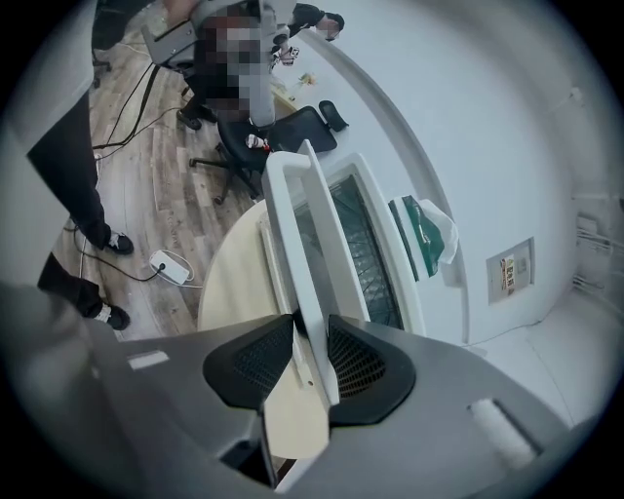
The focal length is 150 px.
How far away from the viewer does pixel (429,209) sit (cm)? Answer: The depth is 26.0 centimetres.
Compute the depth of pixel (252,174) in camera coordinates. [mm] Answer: That's 1185 millimetres.
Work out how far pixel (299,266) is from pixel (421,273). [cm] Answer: Approximately 23.0 centimetres.
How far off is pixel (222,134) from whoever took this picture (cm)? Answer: Roughly 71.9 centimetres from the viewpoint.
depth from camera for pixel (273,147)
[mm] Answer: Roughly 1120 millimetres from the viewpoint.
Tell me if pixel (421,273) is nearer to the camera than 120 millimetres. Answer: No.
